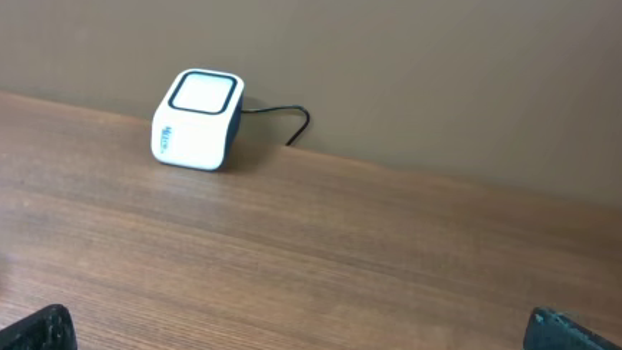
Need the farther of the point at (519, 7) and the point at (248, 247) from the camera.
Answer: point at (519, 7)
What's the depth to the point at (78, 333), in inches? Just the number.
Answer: 12.5
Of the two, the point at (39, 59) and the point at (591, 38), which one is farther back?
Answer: point at (39, 59)
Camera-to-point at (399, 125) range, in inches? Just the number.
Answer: 24.7
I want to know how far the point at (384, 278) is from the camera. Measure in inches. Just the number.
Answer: 16.5
